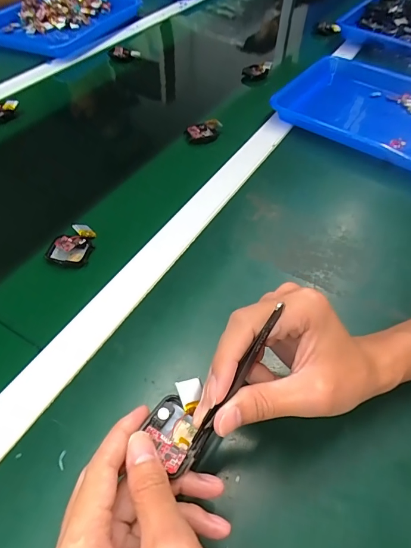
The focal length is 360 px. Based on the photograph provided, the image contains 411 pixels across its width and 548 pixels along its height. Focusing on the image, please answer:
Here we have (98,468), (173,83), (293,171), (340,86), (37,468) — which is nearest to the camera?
(98,468)

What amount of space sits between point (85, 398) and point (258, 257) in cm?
22.5

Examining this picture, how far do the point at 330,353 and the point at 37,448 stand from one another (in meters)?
0.226

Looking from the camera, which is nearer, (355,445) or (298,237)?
(355,445)

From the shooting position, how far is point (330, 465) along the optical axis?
275 mm

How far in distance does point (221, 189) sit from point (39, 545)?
1.269 feet

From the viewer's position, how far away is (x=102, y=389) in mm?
302

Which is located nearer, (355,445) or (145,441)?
(145,441)

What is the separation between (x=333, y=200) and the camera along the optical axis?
471 millimetres

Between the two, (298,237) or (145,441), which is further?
(298,237)

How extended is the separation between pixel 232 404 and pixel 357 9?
3.050 feet

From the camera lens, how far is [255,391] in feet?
0.709

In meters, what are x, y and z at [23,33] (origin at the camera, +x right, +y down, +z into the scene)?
(-0.390, -0.515, 0.773)

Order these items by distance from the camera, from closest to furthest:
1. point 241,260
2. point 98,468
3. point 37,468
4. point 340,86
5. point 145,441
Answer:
point 98,468, point 145,441, point 37,468, point 241,260, point 340,86

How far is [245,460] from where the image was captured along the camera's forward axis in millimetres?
273

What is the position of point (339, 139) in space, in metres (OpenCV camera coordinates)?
(0.198, -0.198, 0.532)

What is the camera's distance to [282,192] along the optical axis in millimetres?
469

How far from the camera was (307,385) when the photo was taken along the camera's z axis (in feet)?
0.708

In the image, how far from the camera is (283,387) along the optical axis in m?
0.218

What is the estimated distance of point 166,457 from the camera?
21.6cm

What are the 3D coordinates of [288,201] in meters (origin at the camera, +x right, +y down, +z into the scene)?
(0.106, -0.093, 0.462)

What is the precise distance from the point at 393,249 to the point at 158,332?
0.287m

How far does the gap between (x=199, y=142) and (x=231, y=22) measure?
973mm
